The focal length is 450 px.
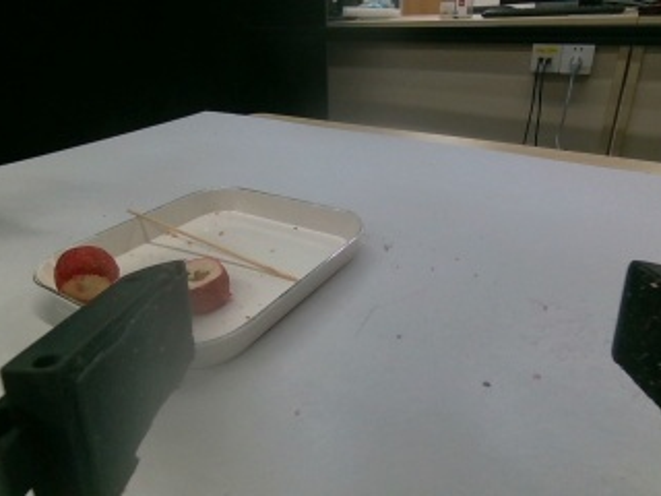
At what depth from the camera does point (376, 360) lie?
0.20m

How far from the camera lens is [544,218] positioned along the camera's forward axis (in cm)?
30.7

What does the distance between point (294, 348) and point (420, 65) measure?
1.50 meters

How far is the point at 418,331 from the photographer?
8.46 inches

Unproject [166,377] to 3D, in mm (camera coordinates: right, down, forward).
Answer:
(-28, 22, 80)

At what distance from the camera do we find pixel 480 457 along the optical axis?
154 millimetres

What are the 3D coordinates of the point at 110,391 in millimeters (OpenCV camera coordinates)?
(-31, 20, 65)

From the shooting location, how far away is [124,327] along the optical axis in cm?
6.9

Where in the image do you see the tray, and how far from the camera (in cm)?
[337,228], 29.9 cm

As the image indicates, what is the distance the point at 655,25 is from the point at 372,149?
1.13 metres

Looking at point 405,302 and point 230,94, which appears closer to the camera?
point 405,302

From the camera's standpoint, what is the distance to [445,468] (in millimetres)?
152

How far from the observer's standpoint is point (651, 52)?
1.14m

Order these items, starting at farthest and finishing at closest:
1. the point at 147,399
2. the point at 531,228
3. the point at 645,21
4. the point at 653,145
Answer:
1. the point at 653,145
2. the point at 645,21
3. the point at 531,228
4. the point at 147,399

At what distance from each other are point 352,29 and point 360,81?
178mm

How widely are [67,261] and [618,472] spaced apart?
0.854 ft

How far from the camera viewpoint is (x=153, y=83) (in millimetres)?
1081

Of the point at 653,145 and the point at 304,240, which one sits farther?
the point at 653,145
